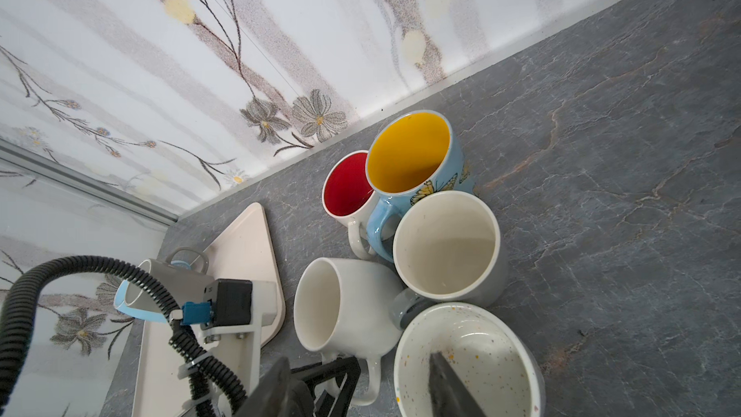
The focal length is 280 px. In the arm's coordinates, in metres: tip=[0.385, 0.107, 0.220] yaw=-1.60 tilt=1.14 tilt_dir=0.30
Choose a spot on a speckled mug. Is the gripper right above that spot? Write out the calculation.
Speckled mug: at (489, 358)
Going straight down, the gripper lands at: (492, 391)
Gap right in the image ≈ 0.003 m
Gap up in the image ≈ 0.023 m
Image right, in the arm's axes = (cos(yaw), sin(yaw)) = (cos(-1.60), sin(-1.60)) = (-0.029, -1.000)
Image up, in the arm's axes = (-sin(yaw), cos(yaw)) = (1.000, -0.029)
Move = gap right * image right + gap up * image up = 0.003 * (-0.029, -1.000) + 0.023 * (1.000, -0.029) = (0.023, -0.004) m
Target = tip + move = (0.385, 0.107) + (0.023, -0.004) = (0.408, 0.103) m
Distance to move = sqrt(0.023^2 + (-0.004)^2) = 0.023 m
Lined up (within 0.02 m)? 0.023 >= 0.02, so no
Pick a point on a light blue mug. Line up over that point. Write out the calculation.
Light blue mug: at (415, 164)
Going straight down, the gripper lands at: (492, 391)
Gap right in the image ≈ -0.012 m
Gap up in the image ≈ 0.192 m
Image right, in the arm's axes = (cos(yaw), sin(yaw)) = (cos(-1.60), sin(-1.60)) = (-0.029, -1.000)
Image up, in the arm's axes = (-sin(yaw), cos(yaw)) = (1.000, -0.029)
Move = gap right * image right + gap up * image up = -0.012 * (-0.029, -1.000) + 0.192 * (1.000, -0.029) = (0.192, 0.006) m
Target = tip + move = (0.385, 0.107) + (0.192, 0.006) = (0.577, 0.113) m
Distance to move = sqrt(0.192^2 + 0.006^2) = 0.192 m
Lined up already (within 0.02 m)? 0.192 >= 0.02, so no
